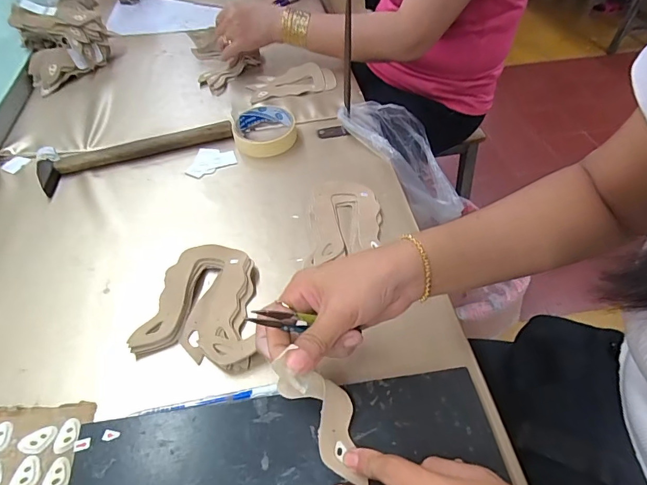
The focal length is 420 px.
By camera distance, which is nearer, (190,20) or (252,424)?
(252,424)

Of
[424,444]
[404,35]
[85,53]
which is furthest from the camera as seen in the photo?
[85,53]

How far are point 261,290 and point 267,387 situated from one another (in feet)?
0.343

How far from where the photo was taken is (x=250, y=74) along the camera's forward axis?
68.1 centimetres

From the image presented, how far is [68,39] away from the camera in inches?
25.98

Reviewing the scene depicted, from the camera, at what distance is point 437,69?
75.3cm

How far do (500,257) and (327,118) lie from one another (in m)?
0.351

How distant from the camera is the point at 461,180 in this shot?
0.997 metres

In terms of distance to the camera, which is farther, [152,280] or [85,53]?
[85,53]

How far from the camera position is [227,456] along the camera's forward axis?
0.301 metres

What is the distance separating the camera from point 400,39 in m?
0.614

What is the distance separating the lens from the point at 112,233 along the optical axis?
470 mm

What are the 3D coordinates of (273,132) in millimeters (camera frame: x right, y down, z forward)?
(-70, -156, 586)

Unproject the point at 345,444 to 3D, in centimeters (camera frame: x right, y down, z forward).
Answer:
(1.6, 14.5, 30.4)

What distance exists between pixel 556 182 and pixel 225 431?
1.107 feet

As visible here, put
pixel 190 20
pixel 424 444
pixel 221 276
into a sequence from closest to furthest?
pixel 424 444 → pixel 221 276 → pixel 190 20

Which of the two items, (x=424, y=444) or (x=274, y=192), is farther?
(x=274, y=192)

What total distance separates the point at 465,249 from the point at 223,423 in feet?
0.746

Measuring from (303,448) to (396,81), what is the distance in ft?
2.255

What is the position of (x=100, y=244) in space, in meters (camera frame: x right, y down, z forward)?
(-0.248, 0.002, 0.459)

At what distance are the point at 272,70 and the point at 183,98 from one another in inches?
6.34

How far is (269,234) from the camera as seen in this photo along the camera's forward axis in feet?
1.532

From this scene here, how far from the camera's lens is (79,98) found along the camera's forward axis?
645mm
